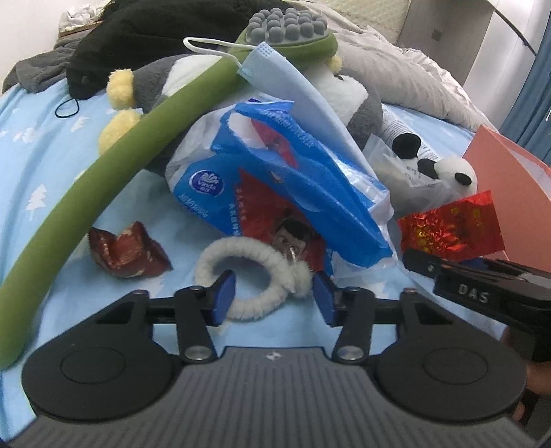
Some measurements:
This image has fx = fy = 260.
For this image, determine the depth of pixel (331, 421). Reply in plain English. Depth: 1.5 in.
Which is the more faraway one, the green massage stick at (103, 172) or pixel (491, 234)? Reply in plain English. I'd go with pixel (491, 234).
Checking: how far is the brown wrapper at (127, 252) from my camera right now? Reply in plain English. Roughly 5.8 in.
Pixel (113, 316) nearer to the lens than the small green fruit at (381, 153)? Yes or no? I can't tell, because I don't see any small green fruit.
